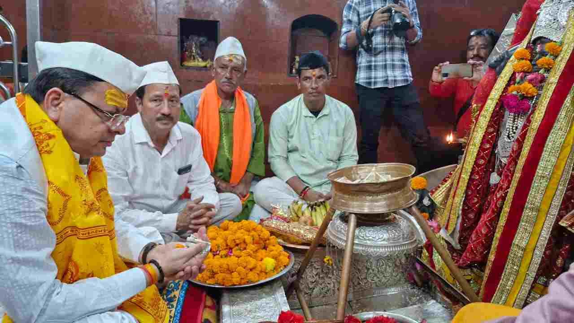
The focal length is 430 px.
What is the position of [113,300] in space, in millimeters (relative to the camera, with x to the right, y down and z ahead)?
(-593, 475, 1454)

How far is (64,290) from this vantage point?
4.49 feet

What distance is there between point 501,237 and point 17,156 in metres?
2.28

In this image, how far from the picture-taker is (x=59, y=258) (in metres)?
1.48

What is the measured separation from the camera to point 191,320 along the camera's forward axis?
2.10m

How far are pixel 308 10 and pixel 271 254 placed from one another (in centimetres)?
348

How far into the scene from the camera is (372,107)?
4.81 meters

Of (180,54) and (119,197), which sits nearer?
(119,197)

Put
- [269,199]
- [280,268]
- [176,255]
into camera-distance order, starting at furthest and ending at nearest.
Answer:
[269,199], [280,268], [176,255]

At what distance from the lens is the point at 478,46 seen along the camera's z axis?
186 inches

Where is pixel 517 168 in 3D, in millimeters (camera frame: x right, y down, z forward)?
(1257, 40, 2316)

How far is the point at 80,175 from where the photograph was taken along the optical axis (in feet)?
5.12

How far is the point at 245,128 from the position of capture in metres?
4.24

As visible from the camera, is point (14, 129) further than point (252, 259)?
No

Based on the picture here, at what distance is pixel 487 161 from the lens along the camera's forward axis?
267 centimetres

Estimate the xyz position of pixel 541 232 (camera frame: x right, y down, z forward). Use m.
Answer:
(1.32, 0.37, 2.21)

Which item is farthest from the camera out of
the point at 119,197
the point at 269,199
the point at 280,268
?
the point at 269,199

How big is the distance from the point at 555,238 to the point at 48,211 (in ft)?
7.82

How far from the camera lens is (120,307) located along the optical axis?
1.64m

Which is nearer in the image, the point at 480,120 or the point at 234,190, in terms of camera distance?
the point at 480,120

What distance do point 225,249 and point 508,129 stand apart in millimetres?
1839

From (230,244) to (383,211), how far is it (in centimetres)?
103

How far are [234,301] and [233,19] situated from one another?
3.59 metres
